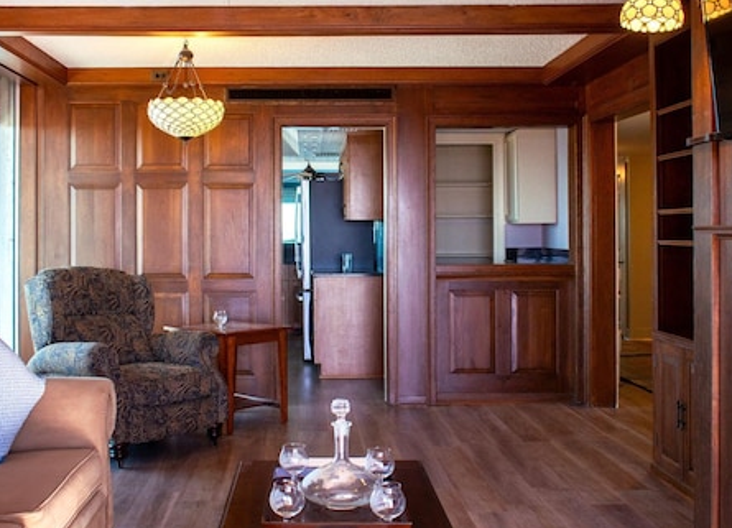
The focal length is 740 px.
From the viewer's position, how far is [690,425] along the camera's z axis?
143 inches

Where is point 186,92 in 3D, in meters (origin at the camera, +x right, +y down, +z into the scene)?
(-1.39, -1.33, 5.76)

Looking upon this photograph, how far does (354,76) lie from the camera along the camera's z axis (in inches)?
223

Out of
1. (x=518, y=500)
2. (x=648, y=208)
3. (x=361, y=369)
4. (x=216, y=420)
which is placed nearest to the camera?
(x=518, y=500)

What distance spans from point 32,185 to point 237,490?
13.5 ft

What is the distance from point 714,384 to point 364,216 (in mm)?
4599

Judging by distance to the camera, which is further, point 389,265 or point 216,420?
point 389,265

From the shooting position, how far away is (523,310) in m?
5.87

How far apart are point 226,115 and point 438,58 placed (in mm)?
1703

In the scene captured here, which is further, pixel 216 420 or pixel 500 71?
pixel 500 71

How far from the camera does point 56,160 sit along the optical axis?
573cm

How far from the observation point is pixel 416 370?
5795 millimetres

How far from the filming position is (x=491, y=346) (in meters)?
5.86

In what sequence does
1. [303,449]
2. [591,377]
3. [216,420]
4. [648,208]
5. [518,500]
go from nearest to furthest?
[303,449], [518,500], [216,420], [591,377], [648,208]

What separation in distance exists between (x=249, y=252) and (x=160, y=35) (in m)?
1.93

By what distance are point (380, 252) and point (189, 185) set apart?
8.03ft

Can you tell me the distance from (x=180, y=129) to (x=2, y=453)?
8.32ft

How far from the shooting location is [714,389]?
8.77ft

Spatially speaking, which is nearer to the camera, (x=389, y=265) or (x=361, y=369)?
(x=389, y=265)

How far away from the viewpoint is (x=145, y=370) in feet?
14.3

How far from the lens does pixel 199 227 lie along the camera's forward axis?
5.77 metres

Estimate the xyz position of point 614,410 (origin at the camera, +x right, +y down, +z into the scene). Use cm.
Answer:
(185, 109, 551)

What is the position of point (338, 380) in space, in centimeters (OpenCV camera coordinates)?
(-25, 106, 679)
